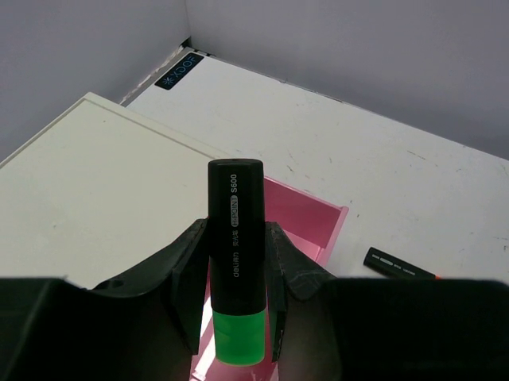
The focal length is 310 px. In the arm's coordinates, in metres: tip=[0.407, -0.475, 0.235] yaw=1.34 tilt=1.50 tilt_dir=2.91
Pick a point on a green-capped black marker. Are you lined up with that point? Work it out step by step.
Green-capped black marker: at (235, 224)
Spot straight below the gripper: (237, 228)
Offset right in the picture ≈ 0.000 m
Offset up in the picture ≈ -0.005 m
Picture right, in the arm's axes = (cos(yaw), sin(yaw)) = (cos(1.34), sin(1.34)) = (0.229, 0.973)
Picture up, in the arm's axes = (-sin(yaw), cos(yaw)) = (-0.973, 0.229)
Move = offset right * picture right + offset up * picture up = 0.000 * (0.229, 0.973) + (-0.005) * (-0.973, 0.229) = (0.005, -0.001) m
Goal = tip + move = (0.407, -0.475) + (0.005, -0.001) = (0.412, -0.476) m
Length of the move = sqrt(0.005^2 + (-0.001)^2) = 0.005 m
Lined up (within 0.02 m)? 0.005 < 0.02, so yes
